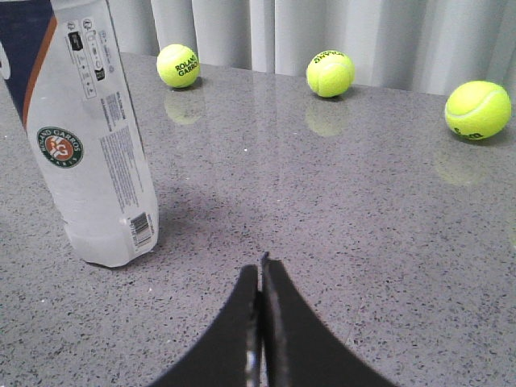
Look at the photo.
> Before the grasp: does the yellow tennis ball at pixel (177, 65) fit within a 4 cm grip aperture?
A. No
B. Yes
A. No
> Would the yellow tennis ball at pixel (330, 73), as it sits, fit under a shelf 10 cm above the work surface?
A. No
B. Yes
B. Yes
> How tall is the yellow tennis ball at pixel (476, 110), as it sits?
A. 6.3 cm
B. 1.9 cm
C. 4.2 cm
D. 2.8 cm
A. 6.3 cm
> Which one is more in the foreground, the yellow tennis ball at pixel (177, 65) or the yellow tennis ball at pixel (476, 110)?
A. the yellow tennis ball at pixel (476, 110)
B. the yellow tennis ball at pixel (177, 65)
A. the yellow tennis ball at pixel (476, 110)
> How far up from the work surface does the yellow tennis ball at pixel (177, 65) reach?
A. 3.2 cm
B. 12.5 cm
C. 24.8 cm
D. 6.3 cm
D. 6.3 cm
